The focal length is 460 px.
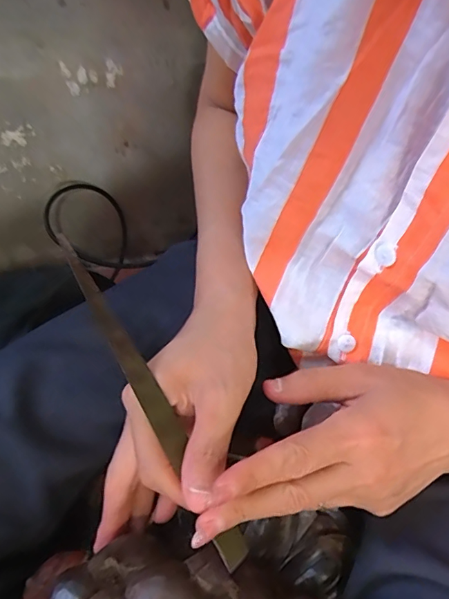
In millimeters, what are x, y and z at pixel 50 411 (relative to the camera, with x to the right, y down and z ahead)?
(-107, 69, 283)

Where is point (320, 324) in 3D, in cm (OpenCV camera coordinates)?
(6.1, 1.6, 29.2)

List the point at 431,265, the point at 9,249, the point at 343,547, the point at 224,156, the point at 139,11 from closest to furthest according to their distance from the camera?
the point at 431,265
the point at 343,547
the point at 224,156
the point at 139,11
the point at 9,249

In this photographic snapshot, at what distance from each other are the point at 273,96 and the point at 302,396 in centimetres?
16.1

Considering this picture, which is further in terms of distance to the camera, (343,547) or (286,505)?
(343,547)

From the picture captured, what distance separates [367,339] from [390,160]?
0.378 ft

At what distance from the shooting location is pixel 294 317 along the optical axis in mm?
290

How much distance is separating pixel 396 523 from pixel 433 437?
54 mm

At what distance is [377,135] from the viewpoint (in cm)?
21.9

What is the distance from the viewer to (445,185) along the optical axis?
0.20 meters

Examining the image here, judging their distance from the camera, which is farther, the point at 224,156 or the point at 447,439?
the point at 224,156

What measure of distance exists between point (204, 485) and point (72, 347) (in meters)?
0.13

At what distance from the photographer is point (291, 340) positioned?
29.0 centimetres

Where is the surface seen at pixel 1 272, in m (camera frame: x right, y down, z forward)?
(-0.303, -0.036, 0.627)

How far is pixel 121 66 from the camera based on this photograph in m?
0.50

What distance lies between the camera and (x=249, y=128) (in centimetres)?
26.0

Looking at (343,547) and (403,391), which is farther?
(343,547)

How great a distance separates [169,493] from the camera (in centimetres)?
22.7

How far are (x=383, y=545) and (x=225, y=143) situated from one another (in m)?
0.28

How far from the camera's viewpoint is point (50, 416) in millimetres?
283

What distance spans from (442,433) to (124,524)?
7.26 inches

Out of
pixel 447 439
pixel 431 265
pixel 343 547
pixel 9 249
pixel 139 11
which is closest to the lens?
pixel 431 265

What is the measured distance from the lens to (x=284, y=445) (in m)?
0.22
